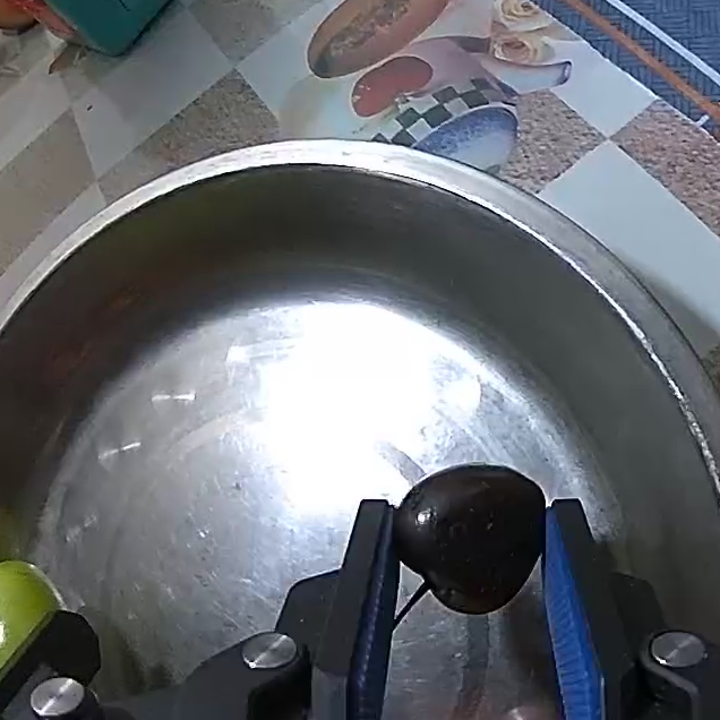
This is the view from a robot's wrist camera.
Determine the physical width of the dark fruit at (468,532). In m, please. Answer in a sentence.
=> From the image, the width of the dark fruit at (468,532) is estimated at 0.025 metres.
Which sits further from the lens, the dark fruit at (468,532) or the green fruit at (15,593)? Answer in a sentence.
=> From the camera's viewpoint, the farther of the green fruit at (15,593) and the dark fruit at (468,532) is the green fruit.
